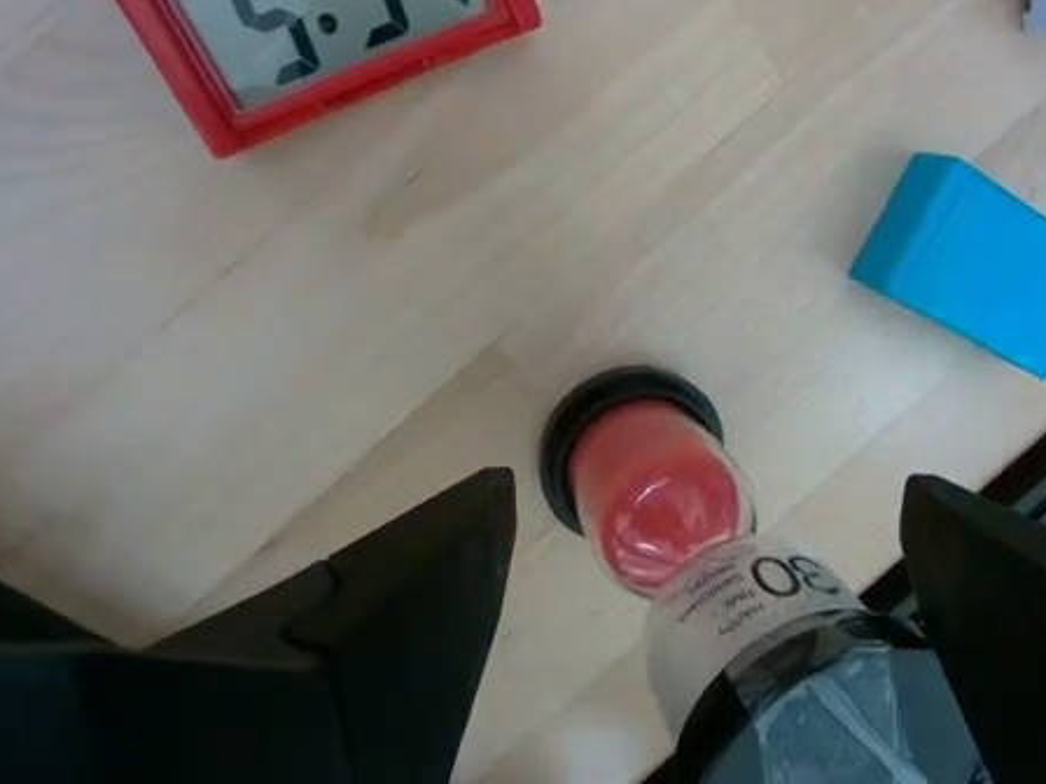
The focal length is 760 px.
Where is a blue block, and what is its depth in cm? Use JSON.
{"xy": [967, 257], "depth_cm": 18.1}
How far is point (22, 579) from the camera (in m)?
0.16
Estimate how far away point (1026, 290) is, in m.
0.19
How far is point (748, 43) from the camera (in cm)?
16.3
